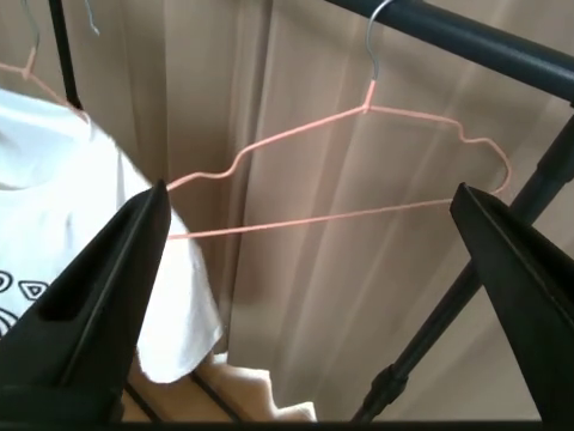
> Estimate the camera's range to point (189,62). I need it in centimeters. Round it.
The range from the camera to point (189,62) is 74 cm.
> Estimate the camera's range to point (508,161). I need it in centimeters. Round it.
The range from the camera to point (508,161) is 47 cm.
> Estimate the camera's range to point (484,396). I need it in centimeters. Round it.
The range from the camera to point (484,396) is 69 cm.
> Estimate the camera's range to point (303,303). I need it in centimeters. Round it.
The range from the camera to point (303,303) is 87 cm.
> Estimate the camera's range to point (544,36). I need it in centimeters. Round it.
The range from the camera to point (544,36) is 40 cm.
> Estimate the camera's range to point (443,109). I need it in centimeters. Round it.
The range from the camera to point (443,109) is 51 cm.
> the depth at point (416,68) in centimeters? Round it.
The camera sees point (416,68) at a depth of 49 cm.
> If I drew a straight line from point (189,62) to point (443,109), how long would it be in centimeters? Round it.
The direct distance between point (189,62) and point (443,109) works out to 48 cm.
